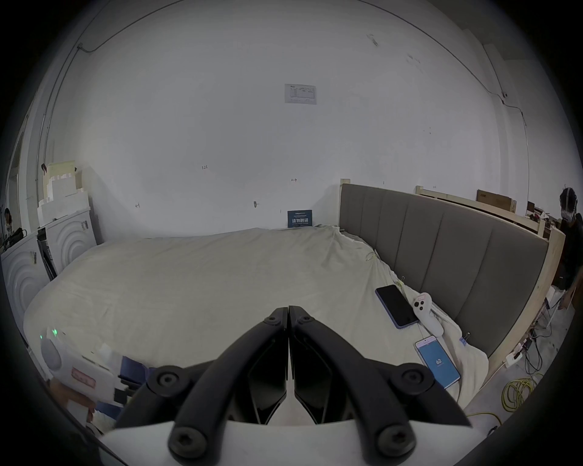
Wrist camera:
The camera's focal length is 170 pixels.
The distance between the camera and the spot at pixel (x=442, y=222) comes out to 14.2 in.
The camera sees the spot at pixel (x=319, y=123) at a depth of 40.9 in.
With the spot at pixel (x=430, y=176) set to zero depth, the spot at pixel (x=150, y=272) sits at -27.4 in.
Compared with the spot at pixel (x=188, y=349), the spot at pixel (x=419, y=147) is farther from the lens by 34.5 in.
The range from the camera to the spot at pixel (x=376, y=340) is 13.1 in.
